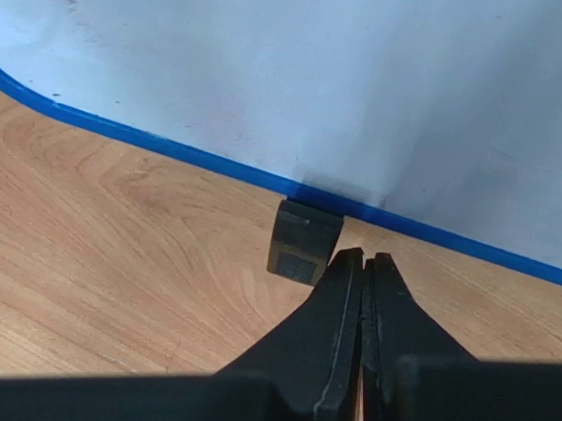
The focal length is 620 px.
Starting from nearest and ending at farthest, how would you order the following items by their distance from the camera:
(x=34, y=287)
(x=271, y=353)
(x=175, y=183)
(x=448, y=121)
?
(x=271, y=353) → (x=448, y=121) → (x=175, y=183) → (x=34, y=287)

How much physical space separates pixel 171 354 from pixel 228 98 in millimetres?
90

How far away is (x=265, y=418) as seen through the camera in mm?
39

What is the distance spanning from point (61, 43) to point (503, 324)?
12.7 cm

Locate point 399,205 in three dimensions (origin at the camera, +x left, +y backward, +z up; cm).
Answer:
(-2.8, -14.0, 0.1)

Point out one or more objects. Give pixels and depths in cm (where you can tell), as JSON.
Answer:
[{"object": "whiteboard", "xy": [505, 23]}, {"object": "wooden tabletop", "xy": [15, 252], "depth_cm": 18.1}]

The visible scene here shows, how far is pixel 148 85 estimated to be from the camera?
132 mm

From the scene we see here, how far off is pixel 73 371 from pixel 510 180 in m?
0.14

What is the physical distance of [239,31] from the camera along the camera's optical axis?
11.4 cm

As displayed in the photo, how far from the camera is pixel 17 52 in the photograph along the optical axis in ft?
0.44

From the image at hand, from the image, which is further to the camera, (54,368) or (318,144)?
(54,368)

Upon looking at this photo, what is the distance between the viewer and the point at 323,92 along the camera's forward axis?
0.12m

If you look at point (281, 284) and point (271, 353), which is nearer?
point (271, 353)

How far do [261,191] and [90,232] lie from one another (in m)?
0.05

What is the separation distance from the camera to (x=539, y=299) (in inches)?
6.22

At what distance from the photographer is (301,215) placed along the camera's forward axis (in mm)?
136

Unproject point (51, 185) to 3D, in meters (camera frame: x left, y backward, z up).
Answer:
(0.059, -0.171, 0.007)

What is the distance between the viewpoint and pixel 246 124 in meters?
0.13
